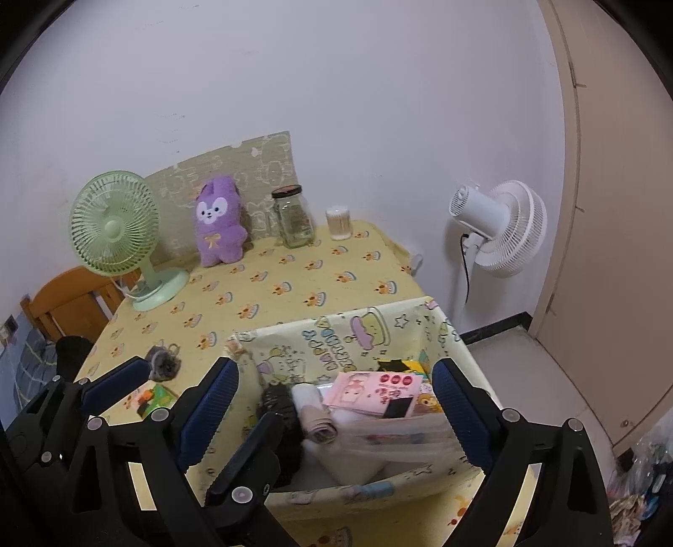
Input: Which is nearer to the camera, would you say: the spot at pixel [194, 175] or the spot at pixel [239, 433]?
A. the spot at pixel [194, 175] B. the spot at pixel [239, 433]
Output: B.
Input: quick check: the spot at pixel [470, 157] or the spot at pixel [395, 105] closer to cam?
A. the spot at pixel [395, 105] B. the spot at pixel [470, 157]
Output: A.
Input: Estimate how far from the lens the spot at pixel [369, 239] is.
A. 386 millimeters B. 890 millimeters C. 255 millimeters D. 586 millimeters
Output: D.
Input: Give me the depth of the spot at pixel [442, 472].
A. 49 millimeters B. 72 millimeters C. 105 millimeters
Output: C.
